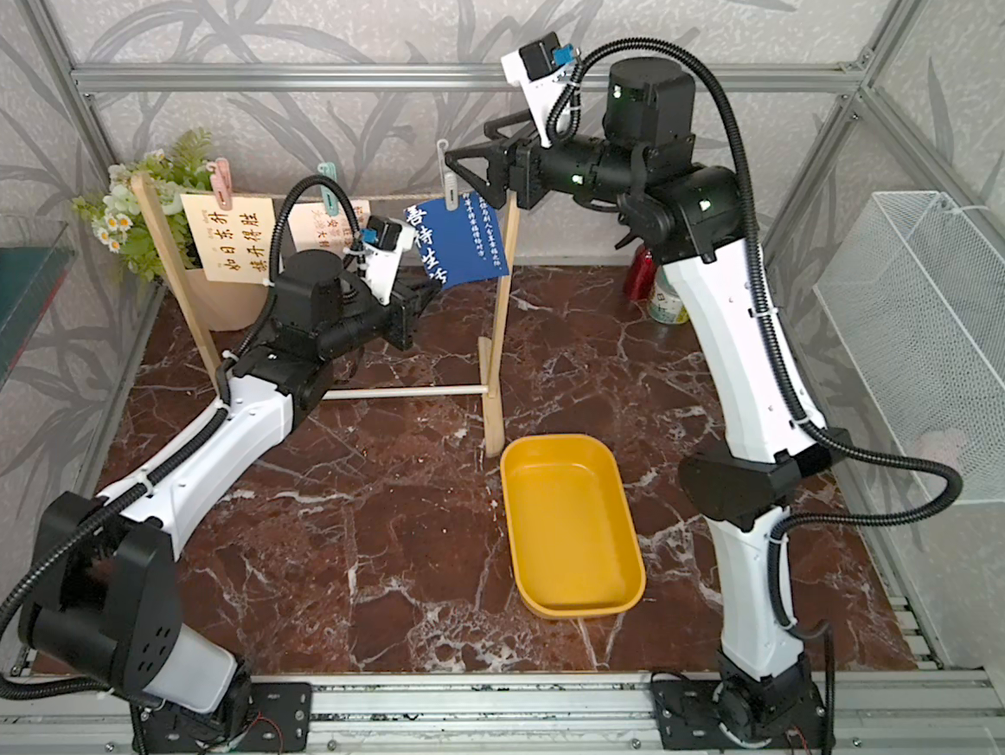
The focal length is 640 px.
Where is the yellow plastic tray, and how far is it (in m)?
(569, 482), 0.945 m
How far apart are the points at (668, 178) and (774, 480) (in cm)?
26.0
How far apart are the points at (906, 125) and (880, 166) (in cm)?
8.6
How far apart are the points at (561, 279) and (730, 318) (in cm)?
70.9
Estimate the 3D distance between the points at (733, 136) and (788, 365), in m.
0.192
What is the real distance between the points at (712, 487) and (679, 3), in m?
0.692
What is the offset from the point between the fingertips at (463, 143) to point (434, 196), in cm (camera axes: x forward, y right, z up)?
2.5, -3.0, -5.2
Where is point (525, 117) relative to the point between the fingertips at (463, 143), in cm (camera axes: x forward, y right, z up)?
-1.3, 6.4, 2.3
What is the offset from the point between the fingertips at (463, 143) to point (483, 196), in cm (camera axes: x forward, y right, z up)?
-4.5, 1.8, -6.4
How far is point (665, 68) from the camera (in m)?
0.520
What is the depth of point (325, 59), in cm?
95.9
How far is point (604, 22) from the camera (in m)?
0.921
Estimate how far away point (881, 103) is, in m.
0.936
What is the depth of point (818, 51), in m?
0.951
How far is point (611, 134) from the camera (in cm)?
54.8
